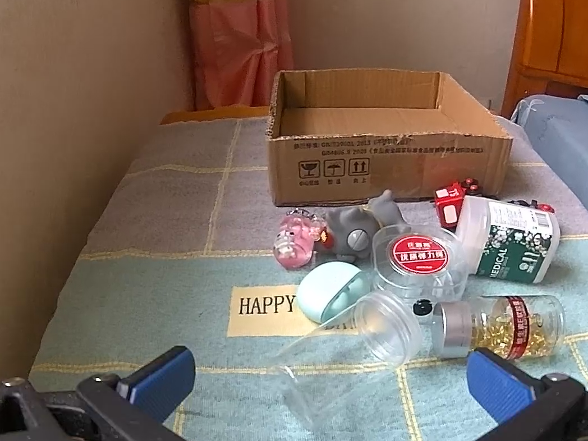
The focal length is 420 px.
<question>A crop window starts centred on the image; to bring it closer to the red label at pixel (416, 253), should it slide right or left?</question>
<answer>Right</answer>
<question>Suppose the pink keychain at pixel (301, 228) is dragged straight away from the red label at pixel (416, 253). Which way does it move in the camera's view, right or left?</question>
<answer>Left</answer>
